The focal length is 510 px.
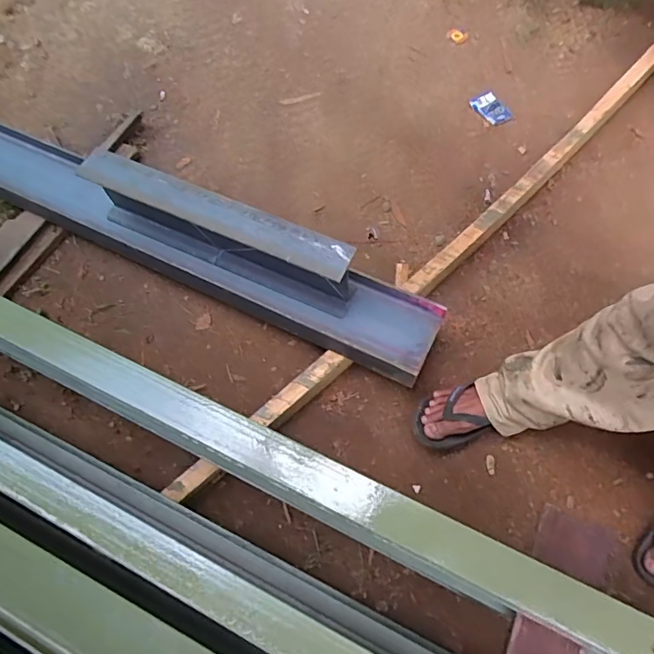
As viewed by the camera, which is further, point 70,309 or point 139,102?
point 139,102

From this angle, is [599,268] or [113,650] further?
[599,268]

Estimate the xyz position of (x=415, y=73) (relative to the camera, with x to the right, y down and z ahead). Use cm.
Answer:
(25.0, -71.5, 143.6)

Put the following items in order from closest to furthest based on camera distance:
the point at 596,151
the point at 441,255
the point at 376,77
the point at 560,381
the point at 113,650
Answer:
the point at 113,650 → the point at 560,381 → the point at 441,255 → the point at 596,151 → the point at 376,77

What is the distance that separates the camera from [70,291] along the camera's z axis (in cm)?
116.1

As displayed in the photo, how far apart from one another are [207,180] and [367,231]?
44.1 cm

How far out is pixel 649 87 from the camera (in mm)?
1392

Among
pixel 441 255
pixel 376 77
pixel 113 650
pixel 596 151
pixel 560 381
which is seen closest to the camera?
pixel 113 650

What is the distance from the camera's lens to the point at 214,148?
132.2 centimetres

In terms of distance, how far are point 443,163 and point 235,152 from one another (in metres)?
0.534

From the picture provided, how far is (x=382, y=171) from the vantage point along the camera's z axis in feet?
4.214

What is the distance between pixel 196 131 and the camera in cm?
134.2

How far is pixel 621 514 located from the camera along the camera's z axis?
0.919 metres

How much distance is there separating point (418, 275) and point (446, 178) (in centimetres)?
33.4

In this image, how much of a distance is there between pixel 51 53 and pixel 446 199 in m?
1.238

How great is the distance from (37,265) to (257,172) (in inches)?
22.48

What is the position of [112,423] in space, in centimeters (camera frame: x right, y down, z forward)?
(-43.7, 19.7, 103.9)

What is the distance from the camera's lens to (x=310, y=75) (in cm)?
141.9

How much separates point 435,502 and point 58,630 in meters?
0.623

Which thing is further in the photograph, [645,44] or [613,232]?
[645,44]

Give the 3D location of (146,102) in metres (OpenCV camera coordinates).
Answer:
(-0.507, -0.632, 1.434)

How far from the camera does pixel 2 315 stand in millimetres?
745

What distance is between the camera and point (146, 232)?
3.604 ft
